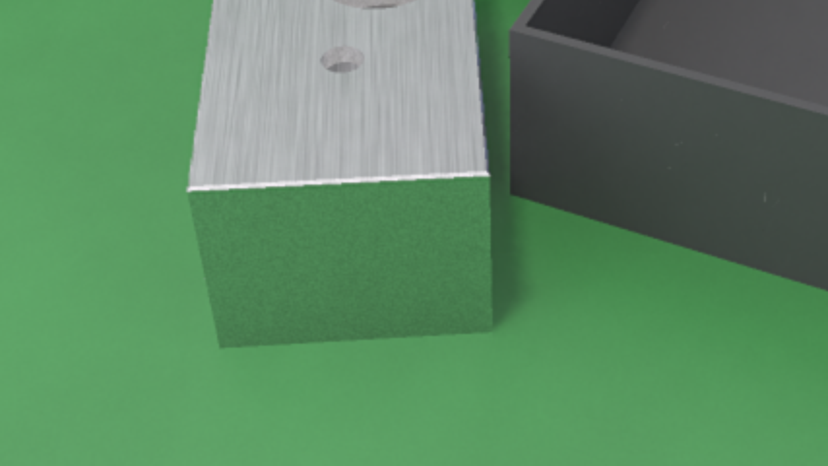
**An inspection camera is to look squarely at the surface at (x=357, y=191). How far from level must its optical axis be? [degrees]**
1 degree

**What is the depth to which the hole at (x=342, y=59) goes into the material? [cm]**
0.4cm

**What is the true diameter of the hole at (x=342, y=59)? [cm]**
0.8cm

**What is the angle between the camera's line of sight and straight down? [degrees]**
45 degrees

